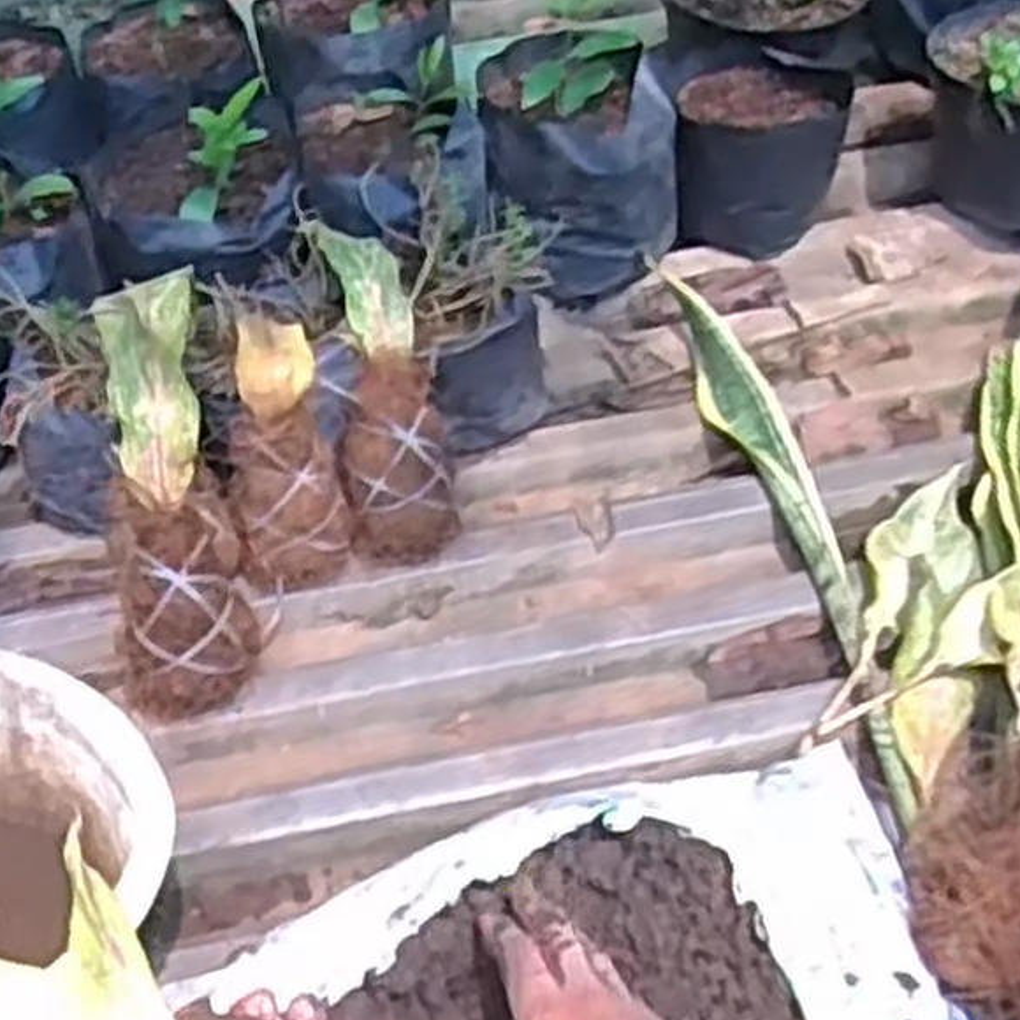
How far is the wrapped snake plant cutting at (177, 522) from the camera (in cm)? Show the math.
Endpoints: (131, 284), (202, 715)
Physical size ≈ 27.6 cm
Size in pixels = sqrt((202 - 131)^2 + (715 - 284)^2) = 437 px
Focal length ≈ 1400 px
Distance from the camera = focal length * physical size / size in pixels = 1400 * 27.6 / 437 = 88.4 cm
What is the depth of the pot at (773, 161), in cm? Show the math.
Endpoints: (762, 63), (762, 260)
Physical size ≈ 16.0 cm
Size in pixels = 260 - 63 = 197 px
Distance from the camera = focal length * physical size / size in pixels = 1400 * 16.0 / 197 = 113.7 cm
